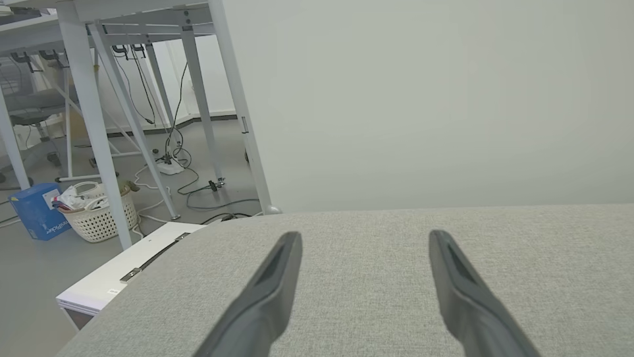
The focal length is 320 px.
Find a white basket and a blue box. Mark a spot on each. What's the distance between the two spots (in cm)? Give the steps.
White basket: at (93, 222), depth ≈ 119.0 cm
Blue box: at (43, 219), depth ≈ 127.5 cm
Gap across the image ≈ 29.1 cm
Depth gap = 127.5 - 119.0 = 8.5 cm
Total distance = √(gap across the image² + depth gap²) = √(29.1² + 8.5²) = 30.3 cm
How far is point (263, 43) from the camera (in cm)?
58.6
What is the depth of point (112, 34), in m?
1.22
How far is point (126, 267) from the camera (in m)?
0.74
